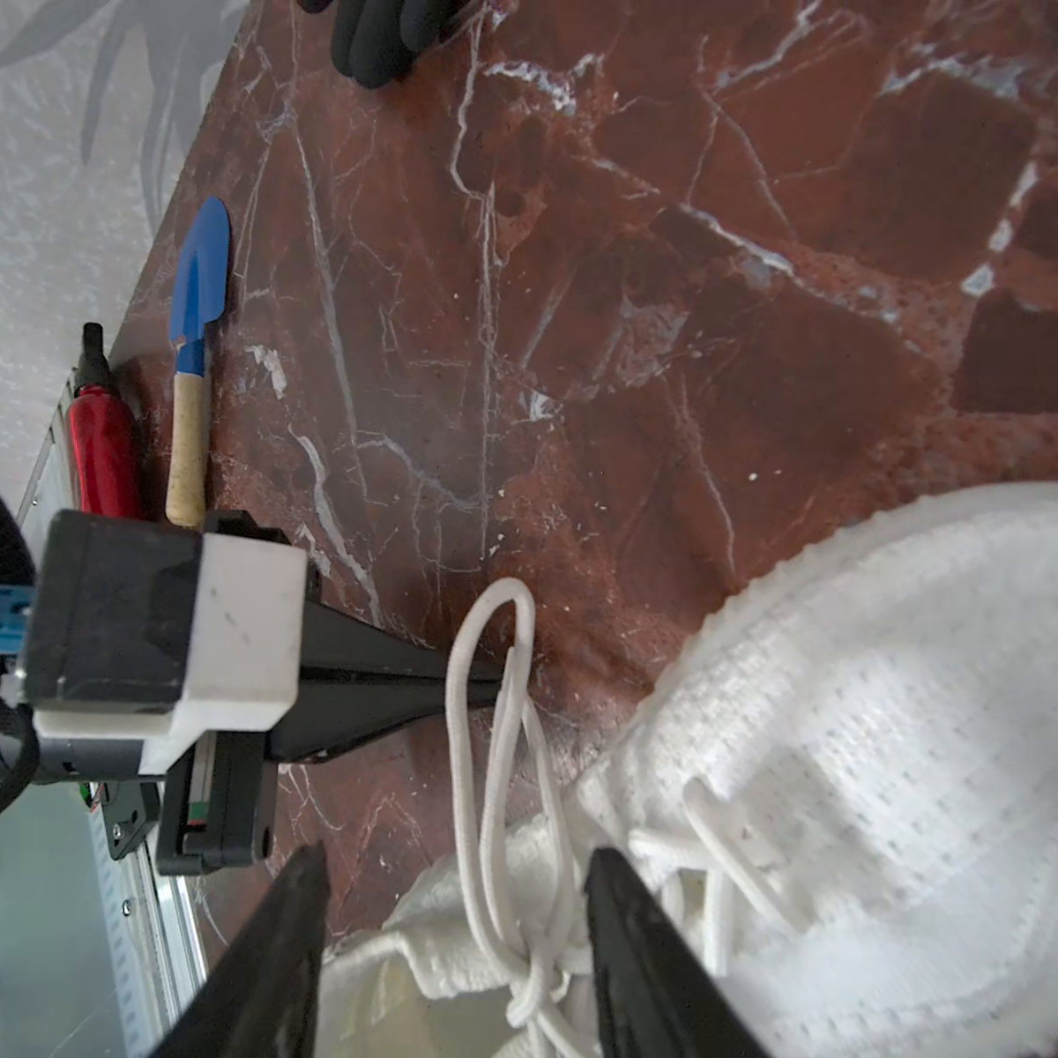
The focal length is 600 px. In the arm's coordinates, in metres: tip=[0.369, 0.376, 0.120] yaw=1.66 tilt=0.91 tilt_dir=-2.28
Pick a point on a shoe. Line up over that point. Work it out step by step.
Shoe: at (952, 733)
Where the gripper would land: (627, 786)
Gap right in the picture ≈ 0.062 m
Gap up in the picture ≈ 0.017 m
Picture right, in the arm's axes = (cos(yaw), sin(yaw)) = (cos(1.66), sin(1.66)) = (-0.089, 0.996)
Picture up, in the arm's axes = (-sin(yaw), cos(yaw)) = (-0.996, -0.089)
Move = gap right × picture right + gap up × picture up = 0.062 × (-0.089, 0.996) + 0.017 × (-0.996, -0.089) = (-0.022, 0.060) m
New position = tip + move = (0.369, 0.376) + (-0.022, 0.060) = (0.347, 0.436) m
Length of the move = √((-0.022)² + 0.060²) = 0.064 m
Lined up before moving (within 0.02 m)? 0.064 ≥ 0.02, so no
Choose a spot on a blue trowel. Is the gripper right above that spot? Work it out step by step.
Blue trowel: at (196, 302)
Where the gripper would land: (627, 786)
Gap right in the picture ≈ -0.307 m
Gap up in the picture ≈ 0.234 m
Picture right, in the arm's axes = (cos(yaw), sin(yaw)) = (cos(1.66), sin(1.66)) = (-0.089, 0.996)
Picture up, in the arm's axes = (-sin(yaw), cos(yaw)) = (-0.996, -0.089)
Move = gap right × picture right + gap up × picture up = -0.307 × (-0.089, 0.996) + 0.234 × (-0.996, -0.089) = (-0.206, -0.327) m
New position = tip + move = (0.369, 0.376) + (-0.206, -0.327) = (0.163, 0.049) m
Length of the move = √((-0.206)² + (-0.327)²) = 0.386 m
Lined up (within 0.02 m)? 0.386 ≥ 0.02, so no
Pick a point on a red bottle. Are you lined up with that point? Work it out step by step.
Red bottle: at (101, 448)
Where the gripper would land: (627, 786)
Gap right in the picture ≈ -0.391 m
Gap up in the picture ≈ 0.151 m
Picture right, in the arm's axes = (cos(yaw), sin(yaw)) = (cos(1.66), sin(1.66)) = (-0.089, 0.996)
Picture up, in the arm's axes = (-sin(yaw), cos(yaw)) = (-0.996, -0.089)
Move = gap right × picture right + gap up × picture up = -0.391 × (-0.089, 0.996) + 0.151 × (-0.996, -0.089) = (-0.116, -0.403) m
New position = tip + move = (0.369, 0.376) + (-0.116, -0.403) = (0.253, -0.027) m
Length of the move = √((-0.116)² + (-0.403)²) = 0.419 m
Lined up (within 0.02 m)? 0.419 ≥ 0.02, so no
